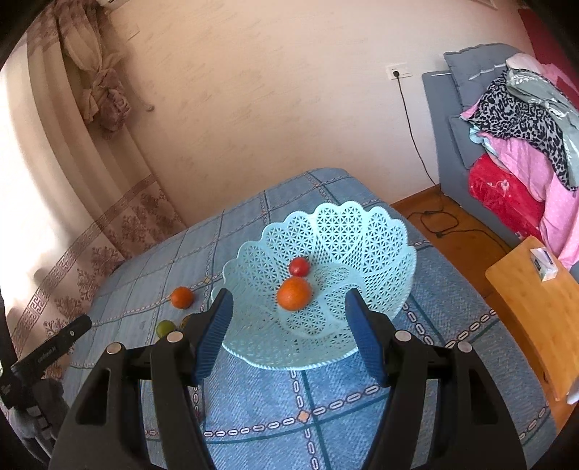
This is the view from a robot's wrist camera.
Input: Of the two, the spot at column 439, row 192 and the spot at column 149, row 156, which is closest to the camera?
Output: spot at column 149, row 156
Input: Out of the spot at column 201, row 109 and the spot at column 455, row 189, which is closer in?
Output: spot at column 201, row 109
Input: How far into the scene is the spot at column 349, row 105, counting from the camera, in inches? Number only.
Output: 40.3
